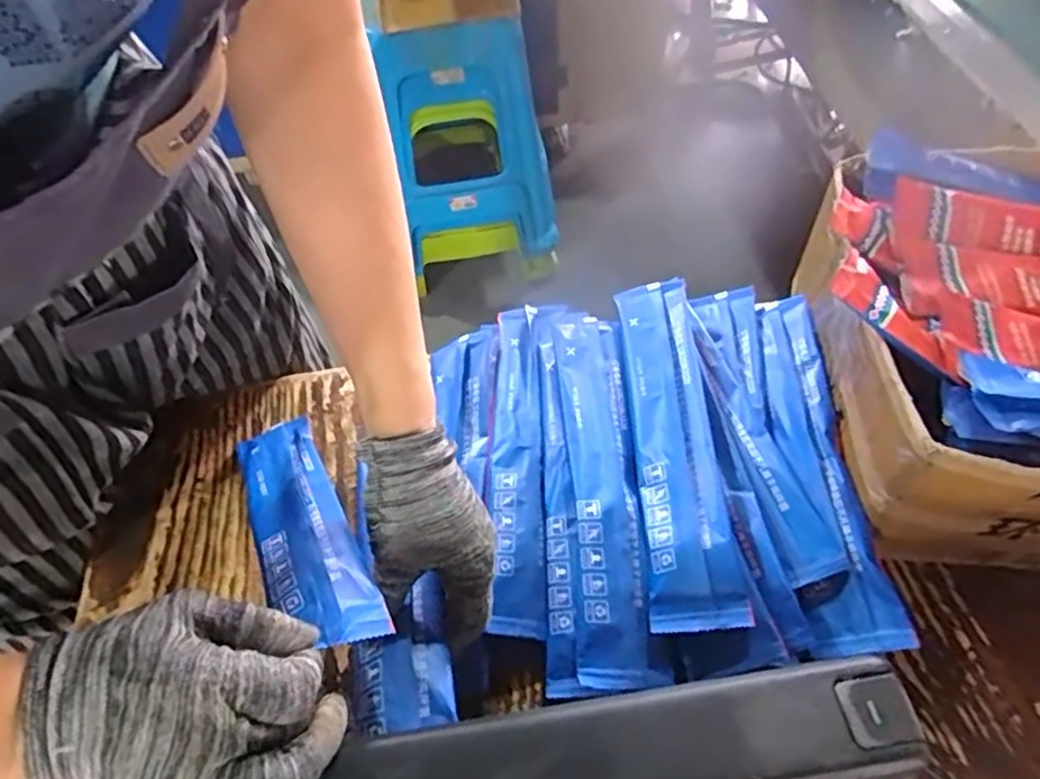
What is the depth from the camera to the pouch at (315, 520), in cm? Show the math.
Opposite edges: (255, 435), (344, 645)
True size parallel to the image plane ≈ 14.7 cm
Apparent size = √((344 − 255)² + (645 − 435)²) = 228 px
Focal length ≈ 690 px
Distance from the camera = focal length × true size ÷ apparent size = 690 × 14.7 ÷ 228 = 44.5 cm
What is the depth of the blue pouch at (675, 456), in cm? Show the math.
Opposite edges: (666, 281), (704, 633)
True size parallel to the image plane ≈ 24.9 cm
Apparent size = √((704 − 666)² + (633 − 281)²) = 354 px
Distance from the camera = focal length × true size ÷ apparent size = 690 × 24.9 ÷ 354 = 48.5 cm
